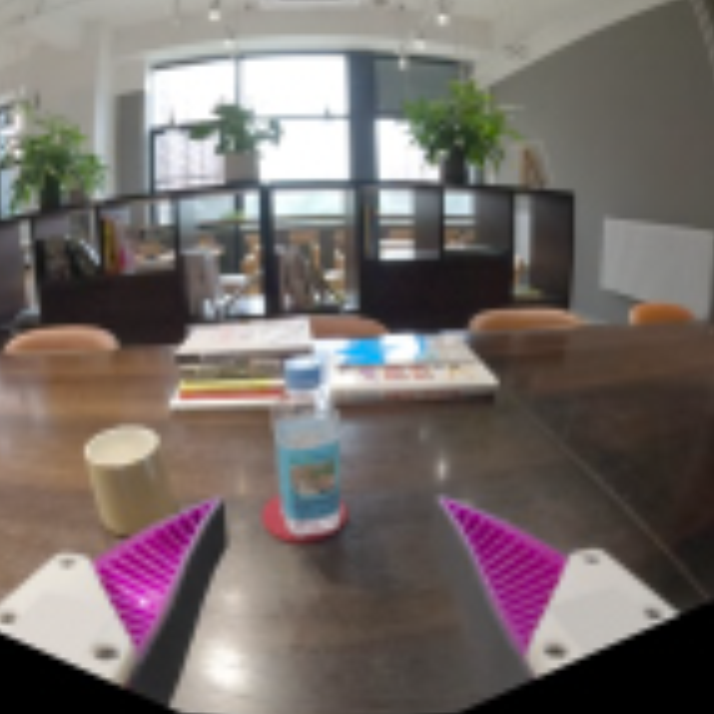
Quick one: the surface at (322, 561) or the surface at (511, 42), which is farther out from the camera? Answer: the surface at (511, 42)
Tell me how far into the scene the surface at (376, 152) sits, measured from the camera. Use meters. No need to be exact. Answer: 5.9m
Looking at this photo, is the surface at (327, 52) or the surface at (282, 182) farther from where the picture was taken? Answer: the surface at (327, 52)
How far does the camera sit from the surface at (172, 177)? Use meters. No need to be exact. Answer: 5.5m
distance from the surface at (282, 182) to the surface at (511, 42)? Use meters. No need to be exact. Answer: 5.2m
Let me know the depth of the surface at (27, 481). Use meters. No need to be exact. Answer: 0.4m
